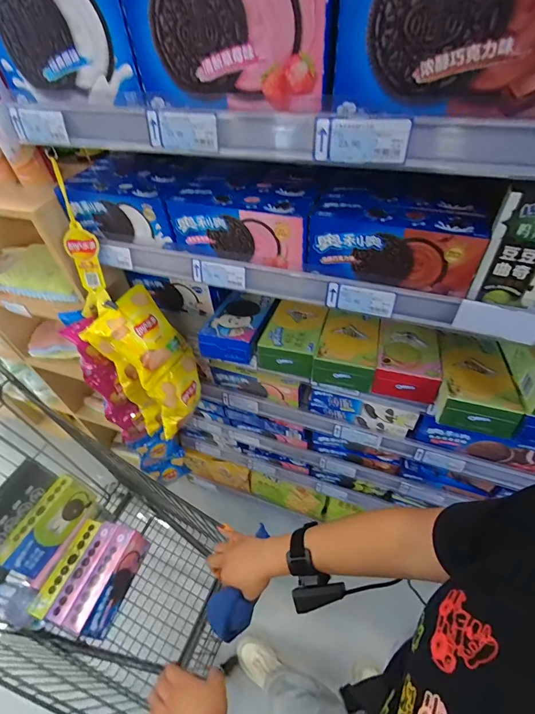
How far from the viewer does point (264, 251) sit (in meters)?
0.518

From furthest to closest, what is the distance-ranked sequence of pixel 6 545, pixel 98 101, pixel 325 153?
pixel 6 545 → pixel 98 101 → pixel 325 153

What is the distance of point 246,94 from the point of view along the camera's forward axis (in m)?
0.381

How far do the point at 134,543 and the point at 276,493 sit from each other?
19.23 inches

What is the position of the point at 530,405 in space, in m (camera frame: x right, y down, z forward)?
(0.353, 0.065, 0.475)

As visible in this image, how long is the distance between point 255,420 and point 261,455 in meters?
0.208

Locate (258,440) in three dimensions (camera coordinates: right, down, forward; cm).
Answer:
(-2.4, 23.1, 97.8)

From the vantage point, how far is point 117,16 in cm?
37.3

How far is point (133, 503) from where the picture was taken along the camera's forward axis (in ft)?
3.378

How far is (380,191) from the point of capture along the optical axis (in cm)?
46.3

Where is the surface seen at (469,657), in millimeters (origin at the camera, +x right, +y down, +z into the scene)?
(129, 192, 226)

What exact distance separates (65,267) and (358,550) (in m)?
0.656

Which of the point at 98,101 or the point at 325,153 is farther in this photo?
the point at 98,101

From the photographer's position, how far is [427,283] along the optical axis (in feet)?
1.510

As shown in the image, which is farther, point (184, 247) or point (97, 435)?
point (97, 435)

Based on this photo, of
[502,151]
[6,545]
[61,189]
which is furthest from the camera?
[6,545]

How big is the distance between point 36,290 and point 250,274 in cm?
53.4

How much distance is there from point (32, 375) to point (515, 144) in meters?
1.449

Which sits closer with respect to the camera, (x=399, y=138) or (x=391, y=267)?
(x=399, y=138)

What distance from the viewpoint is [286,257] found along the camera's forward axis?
1.681 ft

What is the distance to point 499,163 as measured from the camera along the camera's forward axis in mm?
323

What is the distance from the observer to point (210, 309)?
76.6cm

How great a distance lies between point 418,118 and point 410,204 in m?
0.137
